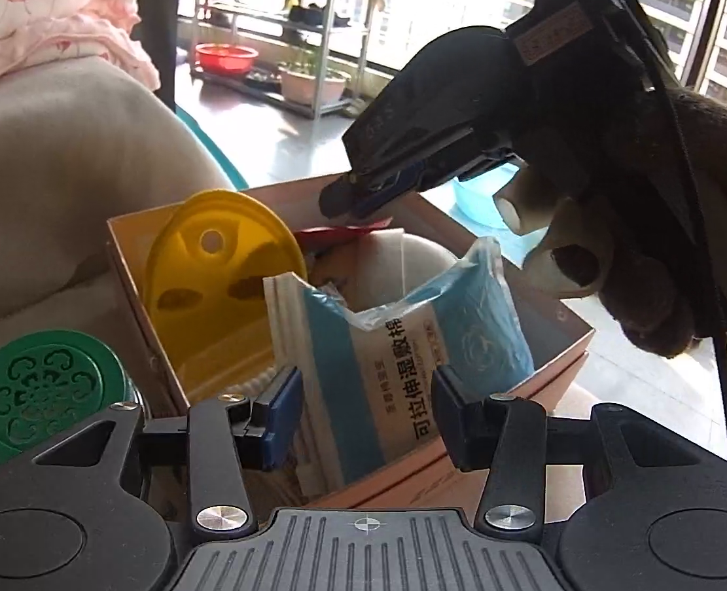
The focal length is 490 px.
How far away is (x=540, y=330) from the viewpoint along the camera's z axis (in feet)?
0.847

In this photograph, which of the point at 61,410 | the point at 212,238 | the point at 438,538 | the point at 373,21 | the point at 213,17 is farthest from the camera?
the point at 213,17

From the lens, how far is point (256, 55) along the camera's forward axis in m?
2.323

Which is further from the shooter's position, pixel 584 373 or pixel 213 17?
pixel 213 17

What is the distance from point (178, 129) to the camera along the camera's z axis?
28.0 cm

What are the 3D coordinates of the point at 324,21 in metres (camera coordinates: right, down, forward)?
(-0.157, -1.089, 1.738)

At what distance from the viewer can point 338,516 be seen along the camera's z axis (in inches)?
2.56

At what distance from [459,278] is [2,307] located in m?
0.270

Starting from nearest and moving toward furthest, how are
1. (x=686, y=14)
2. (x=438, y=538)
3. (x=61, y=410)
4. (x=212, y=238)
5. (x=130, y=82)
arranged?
1. (x=438, y=538)
2. (x=61, y=410)
3. (x=212, y=238)
4. (x=130, y=82)
5. (x=686, y=14)

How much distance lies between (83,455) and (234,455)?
31mm

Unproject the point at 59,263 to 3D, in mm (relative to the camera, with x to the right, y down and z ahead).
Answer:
(-192, -17, 268)

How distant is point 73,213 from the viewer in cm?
25.5

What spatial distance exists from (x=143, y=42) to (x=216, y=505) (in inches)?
36.23

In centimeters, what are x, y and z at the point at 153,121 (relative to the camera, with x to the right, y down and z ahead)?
(-12.7, -10.3, 26.4)

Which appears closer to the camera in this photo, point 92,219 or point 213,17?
point 92,219

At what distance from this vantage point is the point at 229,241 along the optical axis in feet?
0.773

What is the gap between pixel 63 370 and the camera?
148 mm

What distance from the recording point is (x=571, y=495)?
0.746 feet

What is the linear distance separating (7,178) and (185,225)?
11.6cm

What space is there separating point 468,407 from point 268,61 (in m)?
2.630

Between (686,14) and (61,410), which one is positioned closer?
(61,410)

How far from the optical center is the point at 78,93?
0.233 m

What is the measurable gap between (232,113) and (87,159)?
6.349 feet
